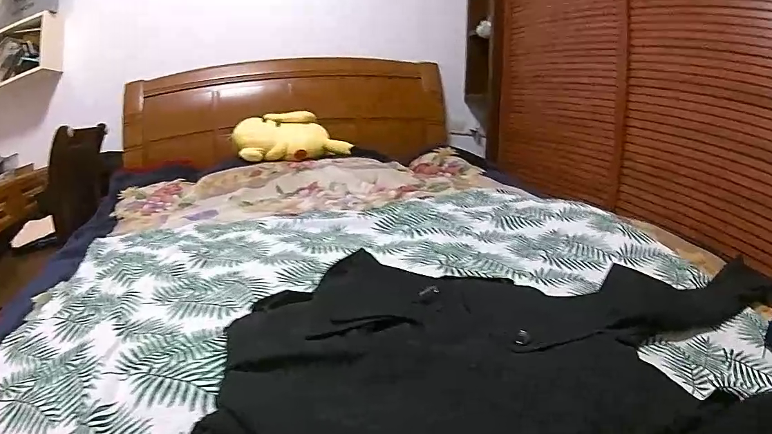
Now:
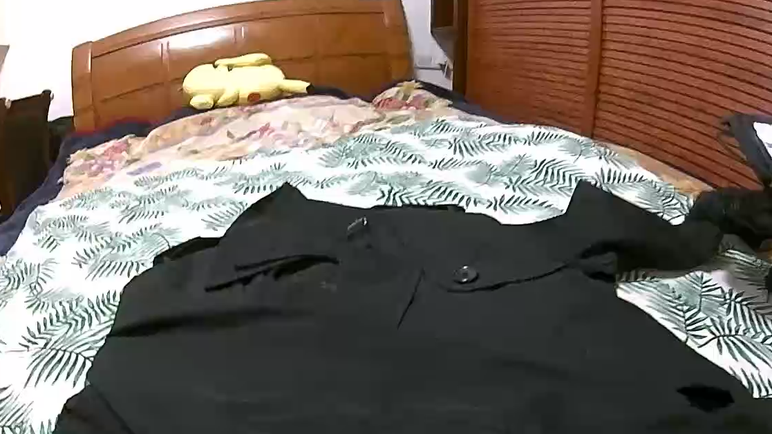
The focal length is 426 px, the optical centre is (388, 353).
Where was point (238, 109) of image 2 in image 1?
[286, 164]
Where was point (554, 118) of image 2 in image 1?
[580, 190]
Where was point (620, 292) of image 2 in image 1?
[641, 354]
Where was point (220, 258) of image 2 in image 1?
[317, 313]
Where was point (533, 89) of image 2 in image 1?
[561, 161]
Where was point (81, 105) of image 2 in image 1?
[131, 142]
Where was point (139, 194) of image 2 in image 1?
[205, 240]
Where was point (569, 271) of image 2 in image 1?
[601, 336]
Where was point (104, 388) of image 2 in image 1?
[240, 413]
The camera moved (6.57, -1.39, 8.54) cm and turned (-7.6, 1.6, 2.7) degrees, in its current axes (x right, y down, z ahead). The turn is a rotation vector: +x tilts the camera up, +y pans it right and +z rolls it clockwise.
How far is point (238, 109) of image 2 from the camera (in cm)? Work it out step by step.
Same point in image 1: (286, 164)
Lens distortion: too large to triangulate
Estimated depth ≈ 125.6 cm
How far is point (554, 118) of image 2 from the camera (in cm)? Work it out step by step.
Same point in image 1: (580, 190)
Lens distortion: too large to triangulate
Estimated depth ≈ 106.0 cm
